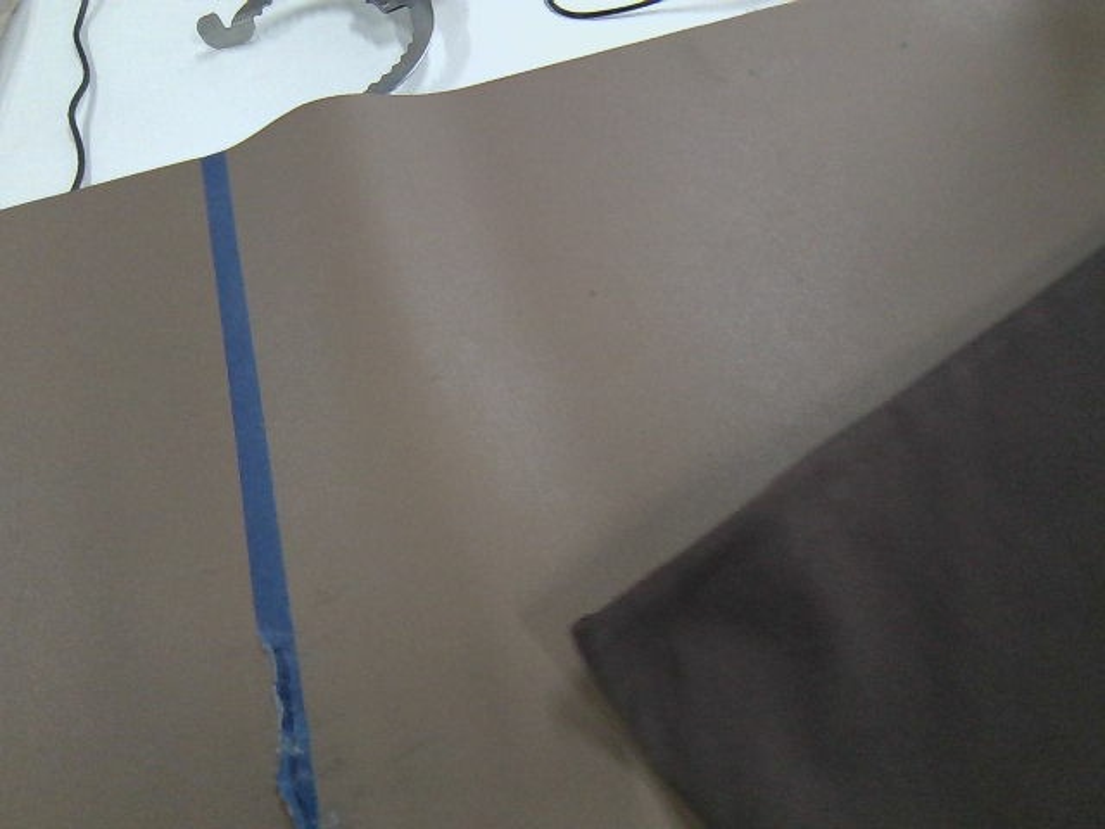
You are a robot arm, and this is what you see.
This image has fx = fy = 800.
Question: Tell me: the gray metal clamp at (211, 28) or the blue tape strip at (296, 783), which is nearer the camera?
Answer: Should be the blue tape strip.

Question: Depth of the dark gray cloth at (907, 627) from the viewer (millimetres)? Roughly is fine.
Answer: Roughly 219 millimeters from the viewpoint.

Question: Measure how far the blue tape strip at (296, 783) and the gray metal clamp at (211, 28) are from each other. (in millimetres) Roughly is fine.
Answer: Estimated: 475 millimeters.

